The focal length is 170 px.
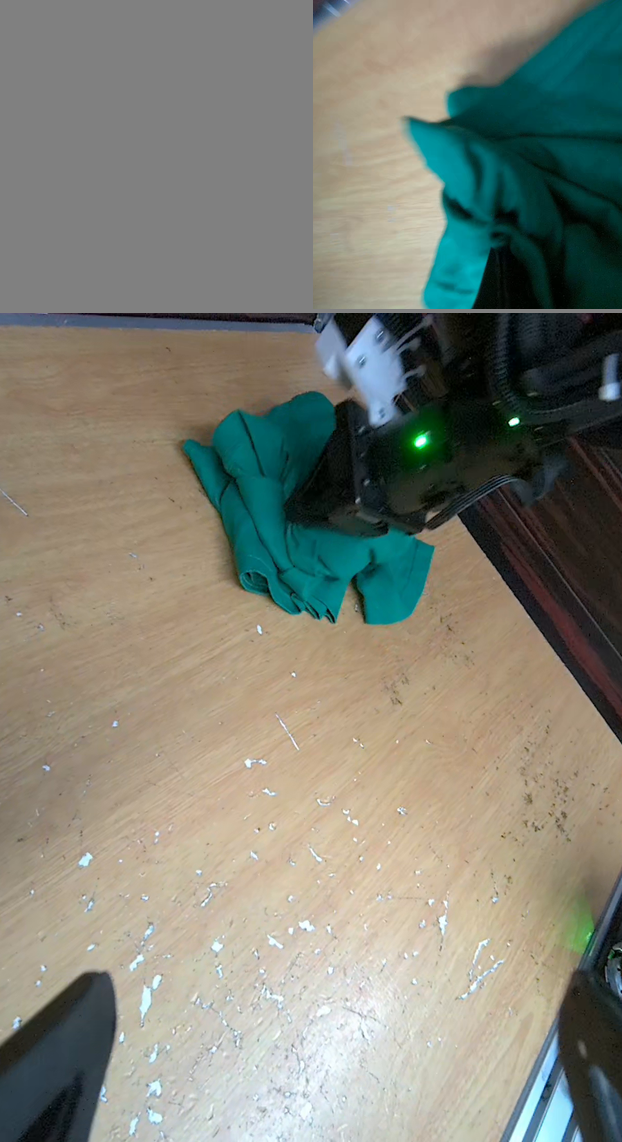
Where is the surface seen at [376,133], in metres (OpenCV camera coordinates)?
(-0.090, -0.020, 0.192)

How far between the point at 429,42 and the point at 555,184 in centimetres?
15.4

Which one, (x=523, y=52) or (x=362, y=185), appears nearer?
(x=523, y=52)

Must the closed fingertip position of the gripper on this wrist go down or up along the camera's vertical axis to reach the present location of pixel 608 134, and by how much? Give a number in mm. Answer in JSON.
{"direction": "up", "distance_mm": 60}

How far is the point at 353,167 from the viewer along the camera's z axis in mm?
207

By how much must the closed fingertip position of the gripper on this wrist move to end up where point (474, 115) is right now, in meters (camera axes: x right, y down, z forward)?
(-0.008, -0.077, 0.038)

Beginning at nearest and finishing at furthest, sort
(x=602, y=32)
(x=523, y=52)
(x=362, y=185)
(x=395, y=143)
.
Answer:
(x=602, y=32)
(x=523, y=52)
(x=395, y=143)
(x=362, y=185)

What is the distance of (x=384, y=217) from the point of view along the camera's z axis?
18.7cm

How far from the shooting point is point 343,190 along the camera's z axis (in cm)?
21.4

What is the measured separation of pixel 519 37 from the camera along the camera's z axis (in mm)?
122

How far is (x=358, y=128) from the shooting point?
20.4cm

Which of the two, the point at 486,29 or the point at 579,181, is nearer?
the point at 579,181

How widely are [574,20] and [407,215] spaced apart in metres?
0.196

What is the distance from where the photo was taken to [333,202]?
0.223 m

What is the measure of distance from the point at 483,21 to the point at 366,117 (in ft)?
0.477

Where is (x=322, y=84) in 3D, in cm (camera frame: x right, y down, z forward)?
(-16.8, -7.8, 23.4)

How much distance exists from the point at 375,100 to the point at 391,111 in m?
0.025

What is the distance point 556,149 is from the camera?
103 mm

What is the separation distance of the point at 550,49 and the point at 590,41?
24 millimetres

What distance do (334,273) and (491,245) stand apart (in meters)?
0.223

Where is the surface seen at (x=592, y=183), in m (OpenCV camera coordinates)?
(0.075, 0.017, 0.094)

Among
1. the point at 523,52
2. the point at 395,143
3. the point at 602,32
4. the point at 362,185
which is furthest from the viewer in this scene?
the point at 362,185

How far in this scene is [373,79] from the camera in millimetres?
194

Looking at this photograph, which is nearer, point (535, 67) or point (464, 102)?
point (535, 67)

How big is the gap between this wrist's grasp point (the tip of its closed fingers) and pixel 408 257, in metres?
0.111

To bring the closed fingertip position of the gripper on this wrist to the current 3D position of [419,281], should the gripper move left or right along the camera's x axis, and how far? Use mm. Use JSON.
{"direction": "left", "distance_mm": 56}

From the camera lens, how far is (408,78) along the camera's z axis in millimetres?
172
